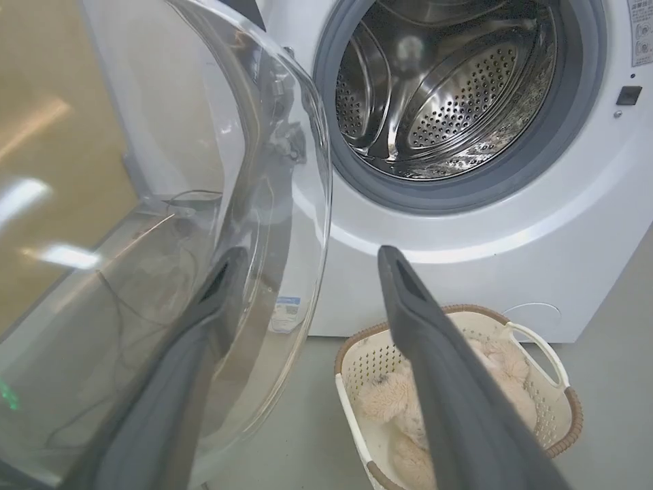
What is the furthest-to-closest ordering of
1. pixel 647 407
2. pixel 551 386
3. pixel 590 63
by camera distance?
pixel 647 407, pixel 551 386, pixel 590 63

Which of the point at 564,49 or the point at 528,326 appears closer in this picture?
the point at 564,49

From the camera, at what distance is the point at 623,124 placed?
0.40 metres

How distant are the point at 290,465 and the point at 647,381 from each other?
0.65 meters

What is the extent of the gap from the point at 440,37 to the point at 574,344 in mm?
673

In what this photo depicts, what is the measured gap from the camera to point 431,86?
2.336ft

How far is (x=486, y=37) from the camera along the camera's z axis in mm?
635

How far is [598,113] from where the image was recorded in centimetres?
39.2

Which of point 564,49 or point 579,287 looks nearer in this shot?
point 564,49

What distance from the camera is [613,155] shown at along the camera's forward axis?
42.0cm

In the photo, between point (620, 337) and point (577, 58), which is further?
point (620, 337)

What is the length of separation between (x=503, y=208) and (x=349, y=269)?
0.25 metres

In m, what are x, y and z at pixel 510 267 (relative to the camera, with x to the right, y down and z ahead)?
(0.287, 0.036, 0.524)

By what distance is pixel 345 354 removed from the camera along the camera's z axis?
50.4cm

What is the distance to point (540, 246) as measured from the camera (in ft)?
1.62

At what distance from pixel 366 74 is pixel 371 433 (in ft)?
2.27

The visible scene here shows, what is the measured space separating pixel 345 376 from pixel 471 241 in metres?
0.28

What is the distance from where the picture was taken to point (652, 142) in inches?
15.25

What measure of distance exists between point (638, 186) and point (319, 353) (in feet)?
1.90

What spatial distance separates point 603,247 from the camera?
1.598 feet

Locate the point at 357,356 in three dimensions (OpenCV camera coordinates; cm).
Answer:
(4.7, 17.4, 52.5)

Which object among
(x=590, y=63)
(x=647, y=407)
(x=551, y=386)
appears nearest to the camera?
(x=590, y=63)

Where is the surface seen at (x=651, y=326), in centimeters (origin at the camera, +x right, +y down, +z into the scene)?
(68.1, 17.1, 68.2)
